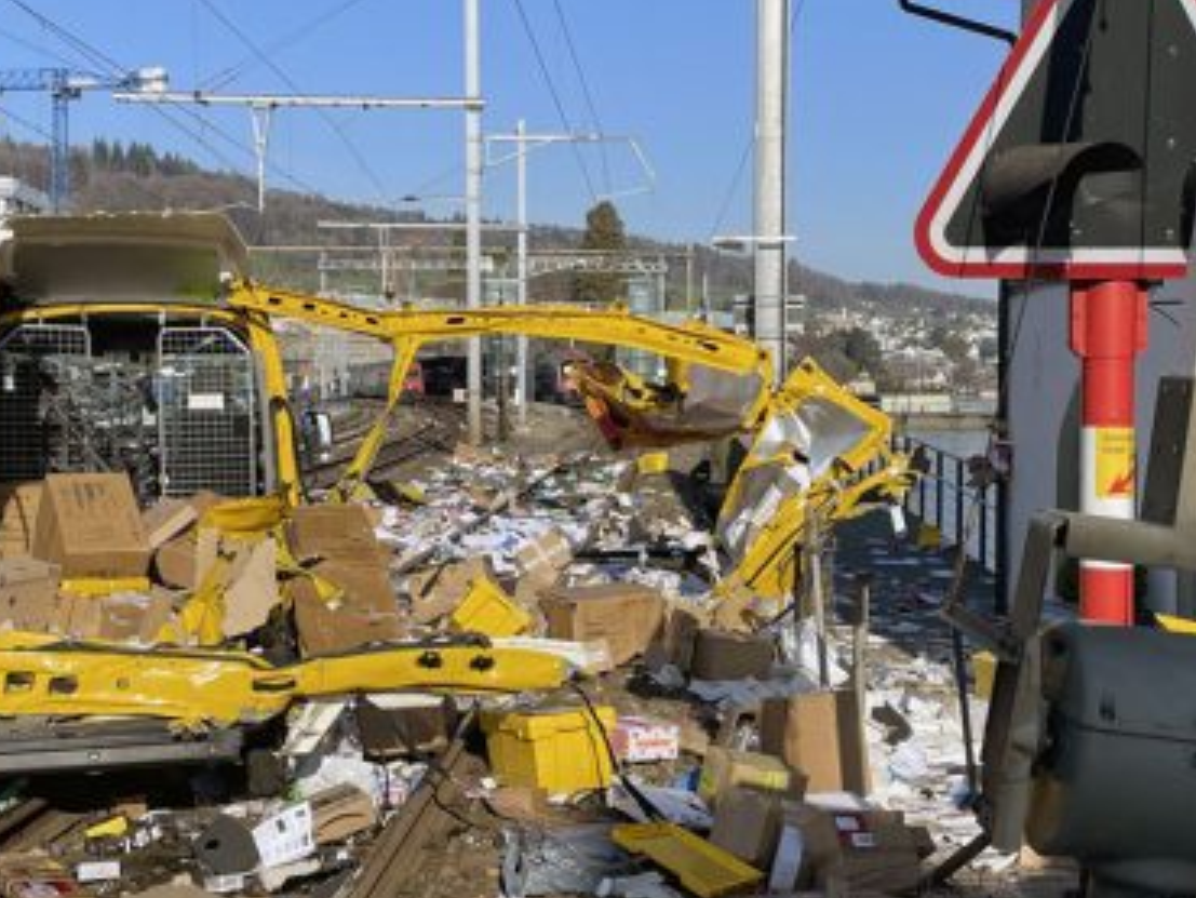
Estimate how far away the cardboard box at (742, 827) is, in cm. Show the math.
Opposite edges: (749, 787), (749, 863)
Actual size ≈ 28.5 cm
Apparent size = 863 - 787 = 76 px
Focal length ≈ 1720 px
Depth = focal length · actual size / apparent size = 1720 · 28.5 / 76 = 645.0 cm
